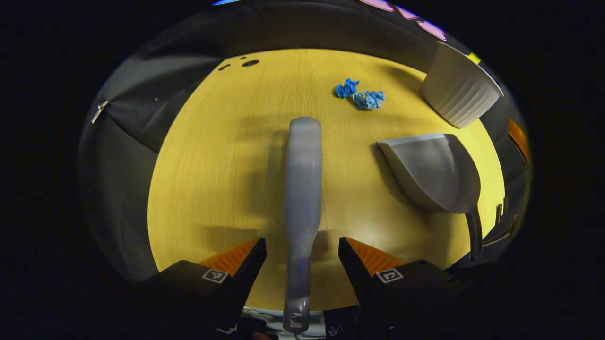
What distance is the yellow wooden tabletop at (x=212, y=165) from the camera at? Roughly is fine.
19 cm

What distance is the spot at pixel (x=254, y=108) from the camera at? Roughly is fine.
24 cm

What distance is the spot at pixel (x=306, y=254) from the camera at? Roughly is fine.
11 cm

What distance is the spot at pixel (x=208, y=87) from the camera at? Roughly is fine.
28 cm

